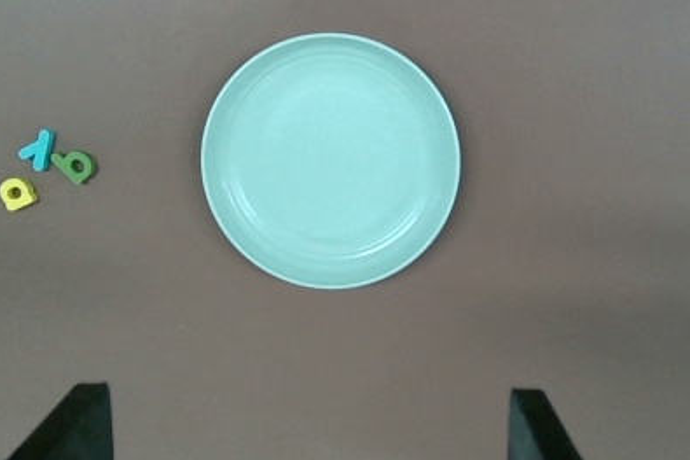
Compute the distance along the gripper's forward axis from the finger tips to the green plate @ column 331, row 161. [centimetres]
37.9 cm
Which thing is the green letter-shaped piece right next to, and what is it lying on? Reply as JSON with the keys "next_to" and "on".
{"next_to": "blue letter-shaped piece", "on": "brown surface"}
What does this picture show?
A pale turquoise plate sits on a plain brown surface, with three small colourful letter-shaped pieces to its left and two dark gripper fingers at the bottom edge.
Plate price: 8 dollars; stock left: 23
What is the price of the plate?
8 dollars
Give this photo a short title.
Plate and three letters
